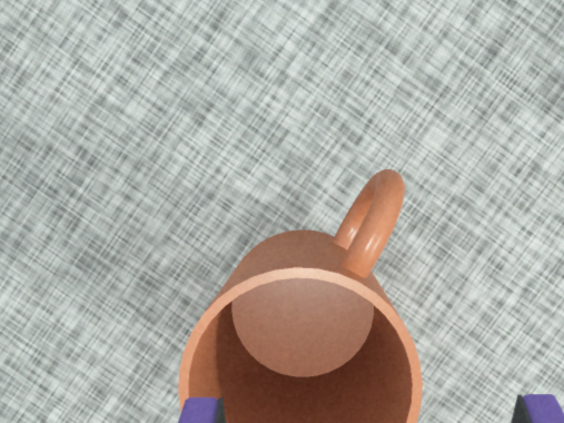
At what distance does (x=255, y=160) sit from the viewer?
0.282m

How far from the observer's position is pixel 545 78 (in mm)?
274

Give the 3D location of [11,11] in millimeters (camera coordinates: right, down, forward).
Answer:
(-123, -91, 282)

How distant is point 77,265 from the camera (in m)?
0.289

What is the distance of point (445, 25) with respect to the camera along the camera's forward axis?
0.899 feet

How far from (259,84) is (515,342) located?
17.2 centimetres

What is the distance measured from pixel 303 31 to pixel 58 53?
0.113 m

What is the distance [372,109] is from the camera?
27.8 centimetres

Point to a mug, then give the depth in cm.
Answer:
(310, 354), 28.4 cm

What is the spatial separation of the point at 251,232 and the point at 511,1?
159 mm

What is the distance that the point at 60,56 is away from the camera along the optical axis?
11.12 inches

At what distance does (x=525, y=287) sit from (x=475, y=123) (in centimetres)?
8.2

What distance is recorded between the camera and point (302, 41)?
27.7cm

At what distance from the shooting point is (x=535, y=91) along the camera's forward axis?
27.4 centimetres

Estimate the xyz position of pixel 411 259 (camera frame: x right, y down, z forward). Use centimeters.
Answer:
(6.1, 2.3, 28.3)
